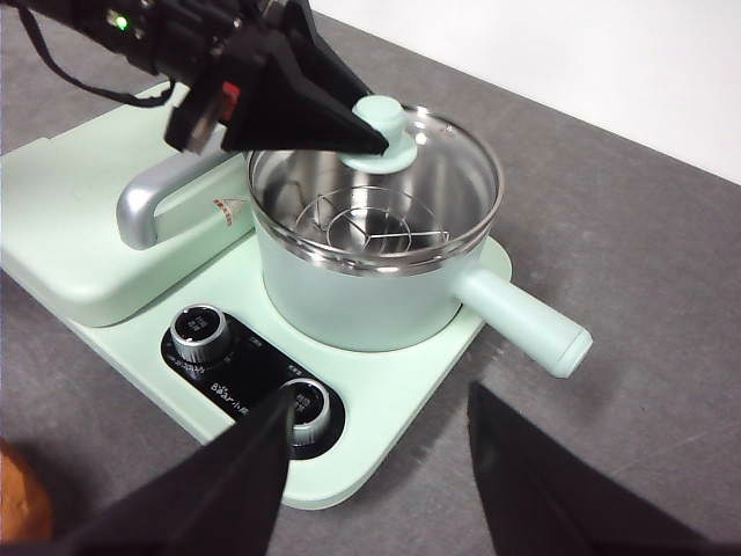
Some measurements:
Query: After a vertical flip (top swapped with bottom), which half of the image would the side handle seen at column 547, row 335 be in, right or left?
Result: right
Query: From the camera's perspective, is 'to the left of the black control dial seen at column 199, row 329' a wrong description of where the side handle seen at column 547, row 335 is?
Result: yes
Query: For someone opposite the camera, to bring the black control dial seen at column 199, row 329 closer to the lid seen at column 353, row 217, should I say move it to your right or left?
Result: left
